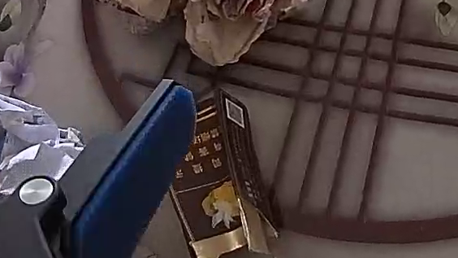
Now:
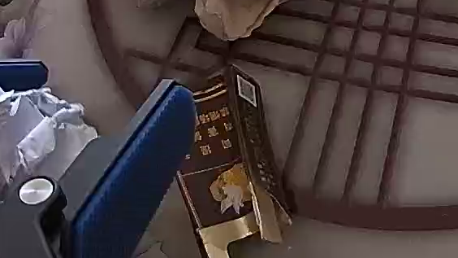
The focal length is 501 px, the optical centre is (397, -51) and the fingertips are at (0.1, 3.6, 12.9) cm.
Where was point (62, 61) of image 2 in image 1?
[61, 85]
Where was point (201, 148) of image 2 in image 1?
[194, 166]
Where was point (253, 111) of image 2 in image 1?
[241, 133]
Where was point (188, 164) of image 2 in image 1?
[181, 182]
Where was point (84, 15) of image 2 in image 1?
[80, 41]
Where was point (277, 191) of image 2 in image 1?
[264, 207]
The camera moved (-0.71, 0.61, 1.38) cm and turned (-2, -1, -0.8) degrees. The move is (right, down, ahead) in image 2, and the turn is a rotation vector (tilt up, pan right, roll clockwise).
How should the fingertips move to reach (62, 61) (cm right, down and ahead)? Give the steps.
Same point in image 1: (61, 85)
Lens distortion: too large to triangulate
Depth by eye: about 23.0 cm
Right of the camera: about -18.8 cm
Down from the camera: about 6.3 cm
Offset = (right, down, depth) - fingertips = (-18.8, 6.3, 23.0) - (0.1, 3.6, 12.9) = (-18.9, 2.7, 10.1) cm
If I closed now, would that point be between the fingertips? no
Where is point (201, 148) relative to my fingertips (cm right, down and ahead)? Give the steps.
Same point in image 1: (194, 166)
Lens distortion: too large to triangulate
Depth by eye: about 19.2 cm
Right of the camera: about -8.5 cm
Down from the camera: about 8.6 cm
Offset = (right, down, depth) - fingertips = (-8.5, 8.6, 19.2) - (0.1, 3.6, 12.9) = (-8.6, 5.0, 6.3) cm
If I closed now, would that point be between the fingertips? no
